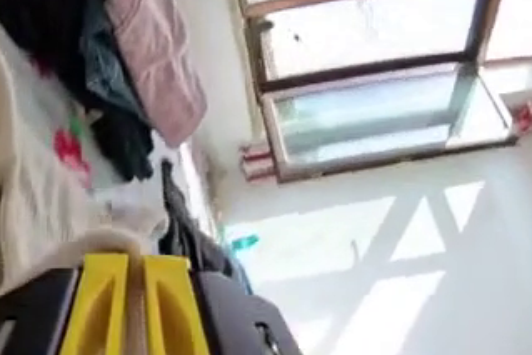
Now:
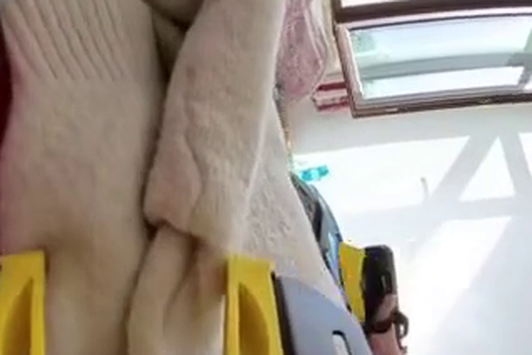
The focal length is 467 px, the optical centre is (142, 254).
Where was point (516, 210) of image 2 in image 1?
[447, 265]
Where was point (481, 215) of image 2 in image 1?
[412, 273]
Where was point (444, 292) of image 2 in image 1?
[379, 353]
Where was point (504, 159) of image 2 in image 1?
[431, 215]
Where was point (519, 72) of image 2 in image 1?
[444, 129]
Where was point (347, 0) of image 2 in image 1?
[273, 73]
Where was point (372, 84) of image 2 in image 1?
[301, 152]
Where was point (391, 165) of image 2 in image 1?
[319, 229]
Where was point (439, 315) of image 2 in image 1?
out of view
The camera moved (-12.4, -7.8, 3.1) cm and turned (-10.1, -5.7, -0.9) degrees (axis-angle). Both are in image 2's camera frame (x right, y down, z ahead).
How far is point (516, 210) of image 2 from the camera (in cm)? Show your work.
In image 1: (447, 265)
Lens distortion: too large to triangulate
Depth by eye: about 224.7 cm
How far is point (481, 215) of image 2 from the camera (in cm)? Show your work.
In image 1: (412, 273)
Lens distortion: too large to triangulate
Depth by eye: about 234.0 cm
